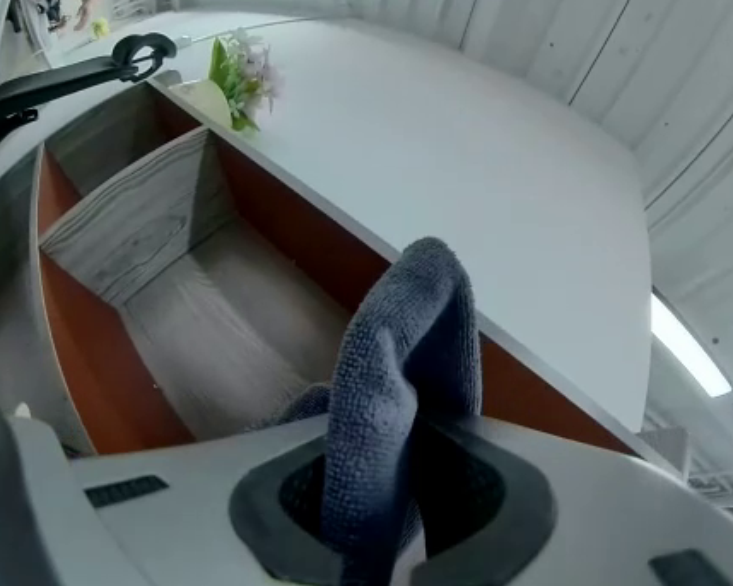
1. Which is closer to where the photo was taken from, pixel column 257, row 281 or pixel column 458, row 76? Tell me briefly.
Pixel column 257, row 281.
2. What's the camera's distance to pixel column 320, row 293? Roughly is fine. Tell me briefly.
I'd estimate 296 millimetres.
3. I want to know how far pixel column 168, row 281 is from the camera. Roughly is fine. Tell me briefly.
About 288 millimetres.
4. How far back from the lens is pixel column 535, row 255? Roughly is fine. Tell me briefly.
Close to 339 millimetres.
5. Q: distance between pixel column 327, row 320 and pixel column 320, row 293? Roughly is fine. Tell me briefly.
roughly 34 millimetres
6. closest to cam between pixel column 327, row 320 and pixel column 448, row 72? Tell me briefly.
Pixel column 327, row 320 sits closer.
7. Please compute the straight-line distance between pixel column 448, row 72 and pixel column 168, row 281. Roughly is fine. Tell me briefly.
Estimated: 1054 millimetres.
